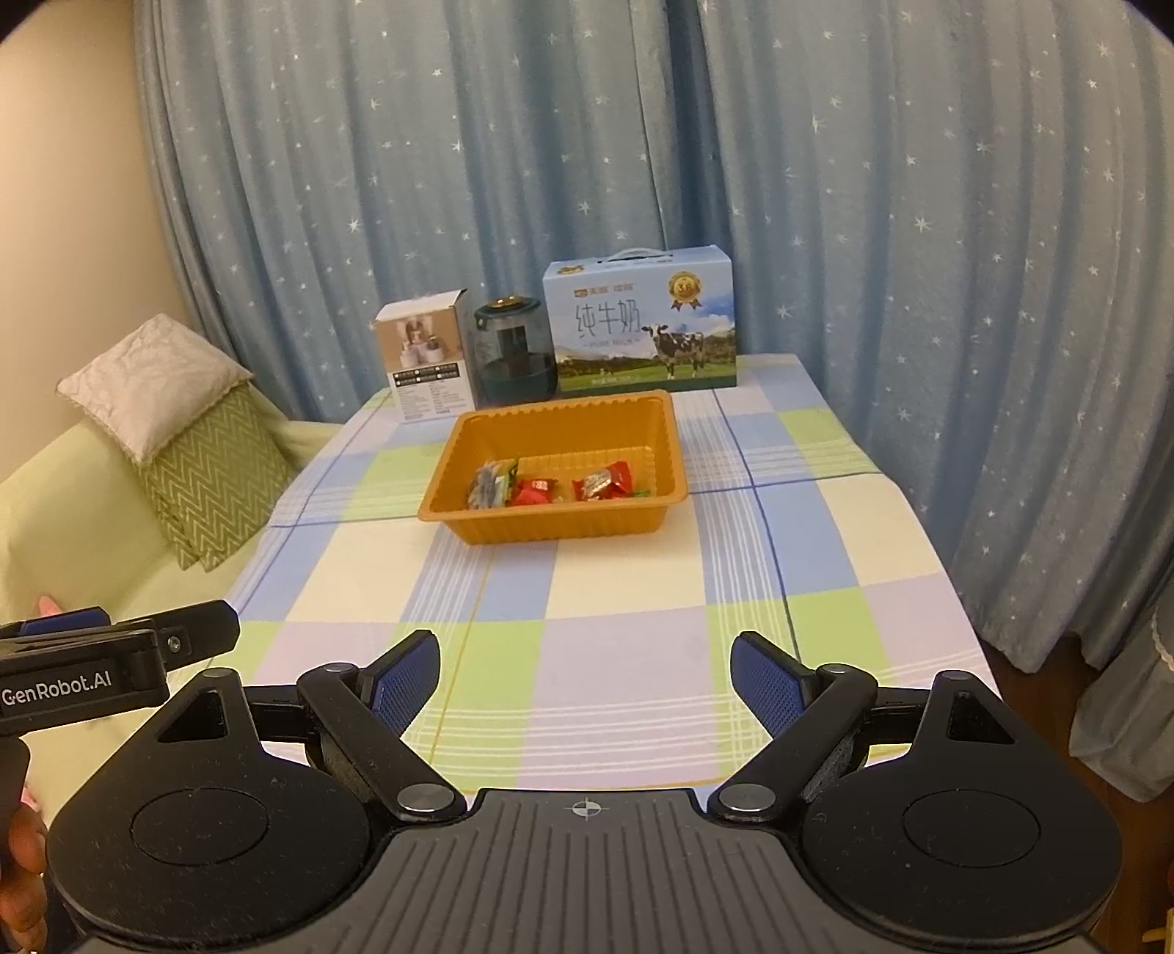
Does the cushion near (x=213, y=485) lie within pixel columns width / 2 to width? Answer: no
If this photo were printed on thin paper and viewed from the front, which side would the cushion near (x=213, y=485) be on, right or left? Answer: left
